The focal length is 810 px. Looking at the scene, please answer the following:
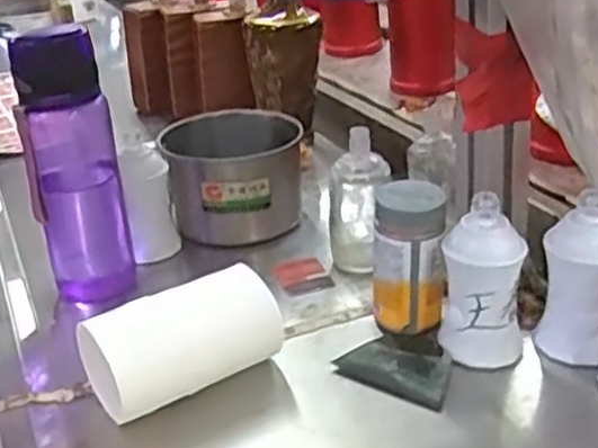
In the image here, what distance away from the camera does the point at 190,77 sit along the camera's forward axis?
42.24 inches

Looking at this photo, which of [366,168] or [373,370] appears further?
[366,168]

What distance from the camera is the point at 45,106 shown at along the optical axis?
0.608 m

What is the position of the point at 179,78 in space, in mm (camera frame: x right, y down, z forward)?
(-161, -196, 1084)

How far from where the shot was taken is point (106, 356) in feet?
1.787

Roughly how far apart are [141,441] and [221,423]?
2.16 inches

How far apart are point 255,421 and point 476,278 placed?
180 mm

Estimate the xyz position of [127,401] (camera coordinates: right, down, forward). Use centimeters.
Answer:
(-11.3, 11.6, 53.4)

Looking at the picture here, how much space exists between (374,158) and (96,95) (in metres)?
0.234

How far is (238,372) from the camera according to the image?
588 millimetres

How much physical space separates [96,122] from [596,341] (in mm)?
426

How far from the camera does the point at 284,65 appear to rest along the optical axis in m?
0.940

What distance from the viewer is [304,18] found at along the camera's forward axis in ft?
3.086

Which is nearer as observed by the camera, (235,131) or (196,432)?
(196,432)

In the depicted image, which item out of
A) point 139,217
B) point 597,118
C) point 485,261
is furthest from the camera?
point 139,217

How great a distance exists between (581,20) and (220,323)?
307 millimetres

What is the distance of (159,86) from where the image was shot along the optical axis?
3.683ft

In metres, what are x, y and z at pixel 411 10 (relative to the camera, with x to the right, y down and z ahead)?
(0.144, -0.274, 1.042)

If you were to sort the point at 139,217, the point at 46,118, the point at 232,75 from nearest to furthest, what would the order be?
the point at 46,118, the point at 139,217, the point at 232,75

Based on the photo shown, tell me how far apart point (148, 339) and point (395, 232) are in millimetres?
190

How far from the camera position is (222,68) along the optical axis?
103.0 centimetres

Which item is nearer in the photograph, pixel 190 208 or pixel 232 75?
pixel 190 208

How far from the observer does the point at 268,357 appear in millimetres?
597
